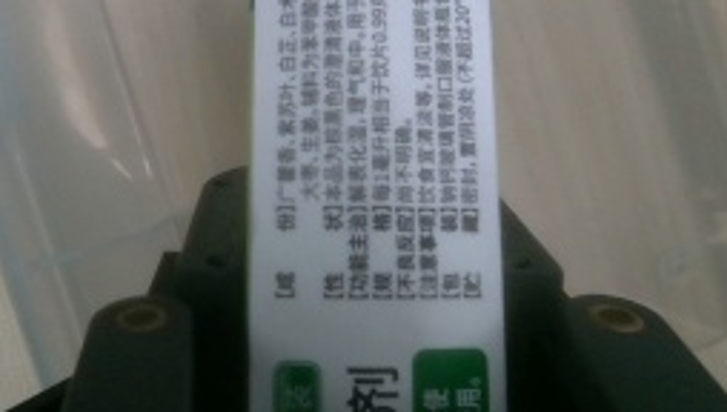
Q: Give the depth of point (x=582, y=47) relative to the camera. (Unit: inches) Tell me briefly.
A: The depth is 8.3 inches.
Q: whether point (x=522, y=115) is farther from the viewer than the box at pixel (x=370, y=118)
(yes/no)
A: Yes.
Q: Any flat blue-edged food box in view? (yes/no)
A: No.
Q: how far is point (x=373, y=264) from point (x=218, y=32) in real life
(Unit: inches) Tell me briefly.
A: 5.7 inches
